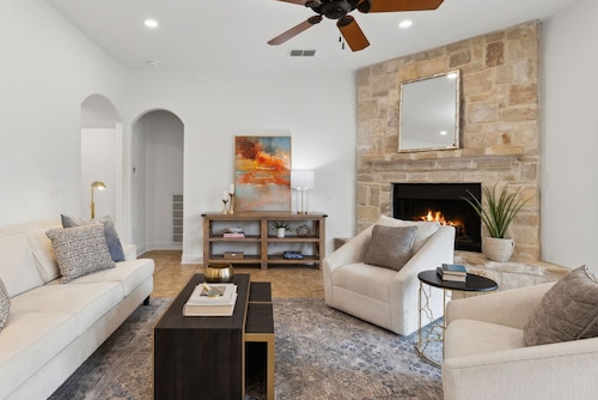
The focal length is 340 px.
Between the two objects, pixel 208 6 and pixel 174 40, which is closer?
pixel 208 6

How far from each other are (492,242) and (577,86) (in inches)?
65.7

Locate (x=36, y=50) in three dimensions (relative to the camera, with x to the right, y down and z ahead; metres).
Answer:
(-2.32, -1.32, 2.79)

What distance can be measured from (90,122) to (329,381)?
5110 millimetres

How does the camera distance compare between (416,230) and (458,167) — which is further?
(458,167)

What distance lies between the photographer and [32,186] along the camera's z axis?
9.23 ft

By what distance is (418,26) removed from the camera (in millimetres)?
3719

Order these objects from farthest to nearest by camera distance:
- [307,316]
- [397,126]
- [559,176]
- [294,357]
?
[397,126]
[559,176]
[307,316]
[294,357]

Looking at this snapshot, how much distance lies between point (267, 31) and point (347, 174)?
236 cm

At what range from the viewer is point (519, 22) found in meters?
3.75

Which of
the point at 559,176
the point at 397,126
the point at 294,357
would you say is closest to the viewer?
the point at 294,357

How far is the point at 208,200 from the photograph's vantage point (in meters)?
5.00

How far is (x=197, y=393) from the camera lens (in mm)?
1738

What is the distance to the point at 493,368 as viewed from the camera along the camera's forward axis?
4.21 feet

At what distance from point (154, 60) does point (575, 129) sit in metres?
4.78

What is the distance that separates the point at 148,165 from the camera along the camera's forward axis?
573 centimetres

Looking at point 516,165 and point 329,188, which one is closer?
point 516,165

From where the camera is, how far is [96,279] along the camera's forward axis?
243cm

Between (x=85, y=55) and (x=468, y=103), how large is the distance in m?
4.41

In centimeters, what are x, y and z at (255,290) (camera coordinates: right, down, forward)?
(-34, 68, 257)

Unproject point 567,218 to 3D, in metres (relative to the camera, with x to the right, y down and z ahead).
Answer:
(2.58, 0.17, 3.61)

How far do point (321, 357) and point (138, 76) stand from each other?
451 cm

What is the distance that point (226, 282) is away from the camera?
252cm
